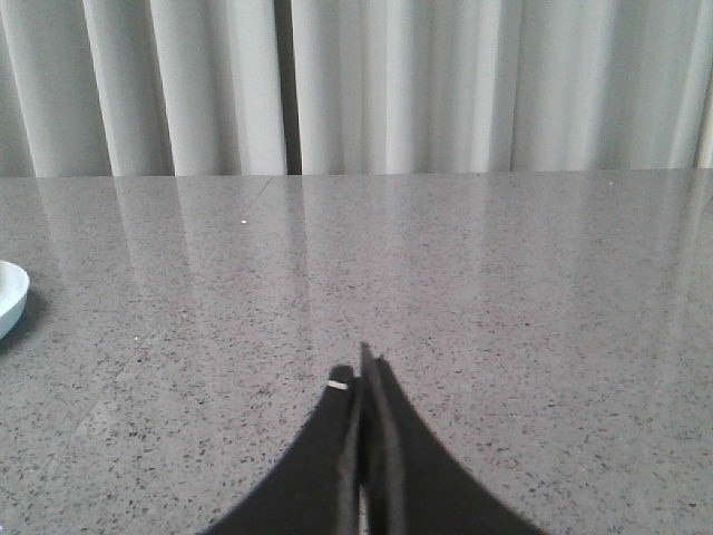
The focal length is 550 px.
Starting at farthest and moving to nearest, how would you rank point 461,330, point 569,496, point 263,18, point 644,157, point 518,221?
point 644,157 > point 263,18 > point 518,221 > point 461,330 > point 569,496

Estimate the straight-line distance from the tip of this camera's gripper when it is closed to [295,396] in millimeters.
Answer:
172

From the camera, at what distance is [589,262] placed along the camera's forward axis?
0.434 meters

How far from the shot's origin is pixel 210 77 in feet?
2.391

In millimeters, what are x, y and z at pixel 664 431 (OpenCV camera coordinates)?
(140, 80, 249)

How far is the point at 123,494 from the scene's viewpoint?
0.734ft

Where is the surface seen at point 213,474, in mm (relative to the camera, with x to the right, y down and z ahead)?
(-59, 92, 232)

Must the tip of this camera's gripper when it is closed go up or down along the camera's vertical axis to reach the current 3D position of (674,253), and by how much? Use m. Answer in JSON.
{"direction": "up", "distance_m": 0.033}

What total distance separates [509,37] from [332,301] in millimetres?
461

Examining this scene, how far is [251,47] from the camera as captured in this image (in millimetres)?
691

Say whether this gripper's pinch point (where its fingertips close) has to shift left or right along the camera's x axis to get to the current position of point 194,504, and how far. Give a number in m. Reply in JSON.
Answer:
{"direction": "left", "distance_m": 0.065}

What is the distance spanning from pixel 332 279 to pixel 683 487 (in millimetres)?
257

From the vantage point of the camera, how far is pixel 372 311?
36.6 cm

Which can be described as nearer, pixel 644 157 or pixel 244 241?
pixel 244 241

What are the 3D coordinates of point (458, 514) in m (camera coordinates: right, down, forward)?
(0.012, 0.030, 0.064)

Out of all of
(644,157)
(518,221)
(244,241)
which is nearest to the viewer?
(244,241)

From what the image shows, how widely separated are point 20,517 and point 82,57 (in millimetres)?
663

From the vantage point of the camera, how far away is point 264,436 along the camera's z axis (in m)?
0.253

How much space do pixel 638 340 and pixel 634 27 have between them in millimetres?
509

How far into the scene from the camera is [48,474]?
0.235 m

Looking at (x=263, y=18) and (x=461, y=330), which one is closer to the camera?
(x=461, y=330)

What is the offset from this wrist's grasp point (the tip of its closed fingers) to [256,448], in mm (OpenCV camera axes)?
(-46, 55, 130)

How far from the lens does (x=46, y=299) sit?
1.303 feet

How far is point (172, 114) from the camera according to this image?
0.731 metres

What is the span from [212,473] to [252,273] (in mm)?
212

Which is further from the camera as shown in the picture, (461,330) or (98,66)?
(98,66)

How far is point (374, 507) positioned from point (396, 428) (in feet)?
0.042
